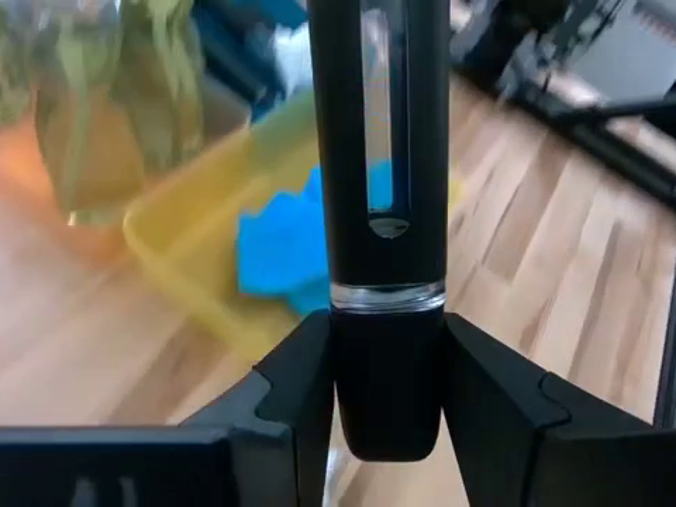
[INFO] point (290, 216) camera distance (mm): 390
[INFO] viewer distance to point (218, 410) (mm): 61
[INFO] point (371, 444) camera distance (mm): 97
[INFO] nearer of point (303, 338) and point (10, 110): point (303, 338)
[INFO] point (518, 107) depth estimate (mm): 676
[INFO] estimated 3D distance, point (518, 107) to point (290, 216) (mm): 462
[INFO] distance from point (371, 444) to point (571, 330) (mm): 458
